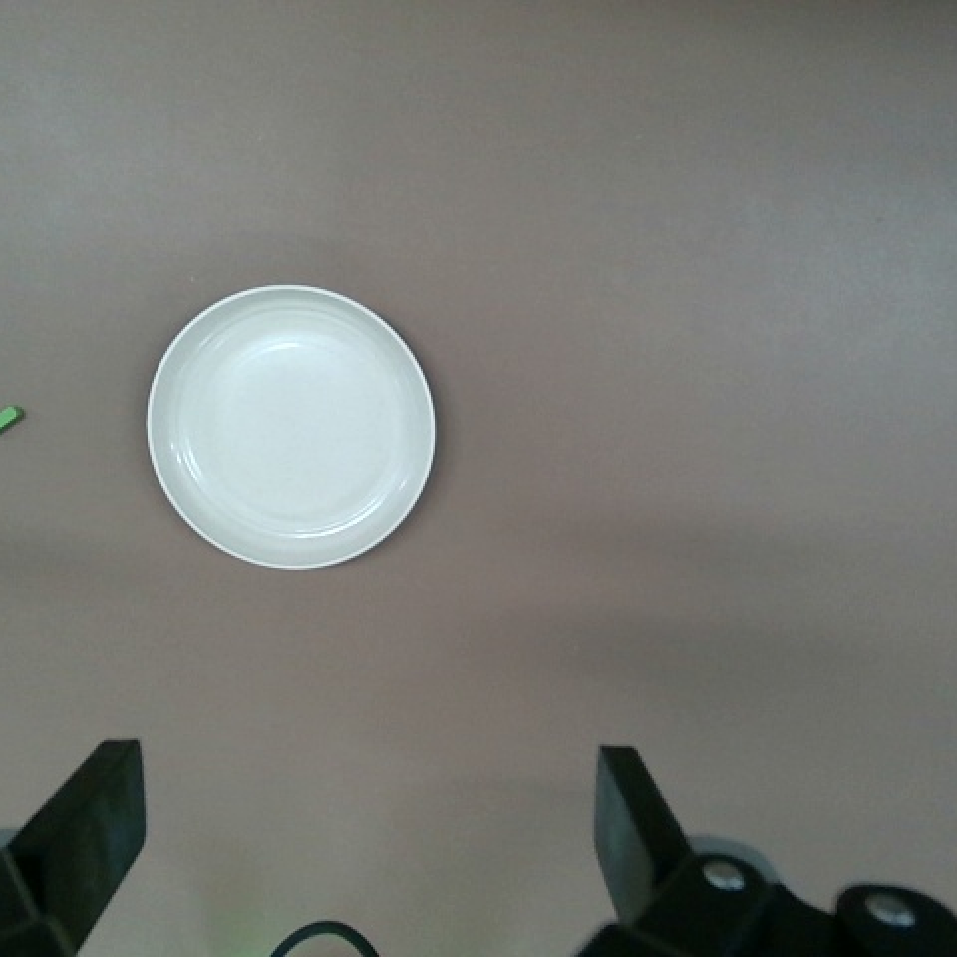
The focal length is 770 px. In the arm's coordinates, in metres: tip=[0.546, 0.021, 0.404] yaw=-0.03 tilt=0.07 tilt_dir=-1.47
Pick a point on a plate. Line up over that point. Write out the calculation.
Plate: at (292, 417)
Going straight down, the gripper lands at: (401, 463)
Gap right in the picture ≈ -0.078 m
Gap up in the picture ≈ 0.033 m
Picture right, in the arm's axes = (cos(yaw), sin(yaw)) = (cos(-0.03), sin(-0.03)) = (1.000, -0.030)
Picture up, in the arm's axes = (-sin(yaw), cos(yaw)) = (0.030, 1.000)
Move = gap right × picture right + gap up × picture up = -0.078 × (1.000, -0.030) + 0.033 × (0.030, 1.000) = (-0.077, 0.035) m
Target = tip + move = (0.546, 0.021) + (-0.077, 0.035) = (0.469, 0.056) m
Distance to move = √((-0.077)² + 0.035²) = 0.085 m
Lined up to begin with (within 0.02 m)? 0.085 ≥ 0.02, so no
